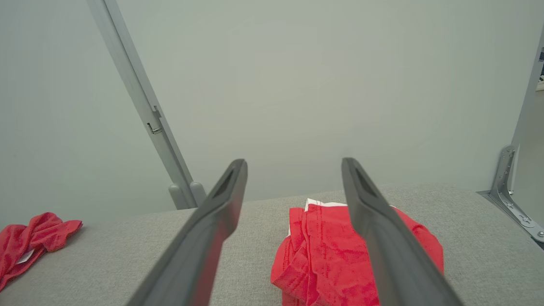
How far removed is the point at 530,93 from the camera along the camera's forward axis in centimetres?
47.5

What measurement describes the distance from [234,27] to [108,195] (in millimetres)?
655

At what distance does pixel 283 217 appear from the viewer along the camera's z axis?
36.4cm

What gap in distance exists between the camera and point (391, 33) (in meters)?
0.47

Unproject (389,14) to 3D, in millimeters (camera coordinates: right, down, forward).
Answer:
(232, -276, 451)

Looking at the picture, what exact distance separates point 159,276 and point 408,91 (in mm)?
595

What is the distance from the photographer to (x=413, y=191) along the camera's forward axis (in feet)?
1.22

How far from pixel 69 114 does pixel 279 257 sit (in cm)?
71.6

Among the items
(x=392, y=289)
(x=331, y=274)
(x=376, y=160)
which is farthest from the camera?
(x=376, y=160)

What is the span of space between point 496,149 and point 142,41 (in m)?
0.89

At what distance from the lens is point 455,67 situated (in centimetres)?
47.9

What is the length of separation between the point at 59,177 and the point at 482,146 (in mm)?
1208

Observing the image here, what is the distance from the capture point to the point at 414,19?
448 millimetres

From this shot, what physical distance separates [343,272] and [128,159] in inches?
27.13

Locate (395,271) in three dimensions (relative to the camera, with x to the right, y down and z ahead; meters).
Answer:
(0.033, 0.032, 0.063)

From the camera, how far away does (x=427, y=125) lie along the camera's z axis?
554mm

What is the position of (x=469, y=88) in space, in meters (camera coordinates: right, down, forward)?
(0.439, -0.142, 0.496)

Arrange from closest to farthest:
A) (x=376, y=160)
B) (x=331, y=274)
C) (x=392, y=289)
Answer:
(x=392, y=289)
(x=331, y=274)
(x=376, y=160)

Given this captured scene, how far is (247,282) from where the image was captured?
28.1 centimetres

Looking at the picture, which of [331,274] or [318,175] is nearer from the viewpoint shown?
[331,274]

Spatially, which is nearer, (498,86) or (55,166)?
(498,86)

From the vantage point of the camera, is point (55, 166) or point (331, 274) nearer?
point (331, 274)

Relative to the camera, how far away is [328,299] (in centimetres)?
18.7
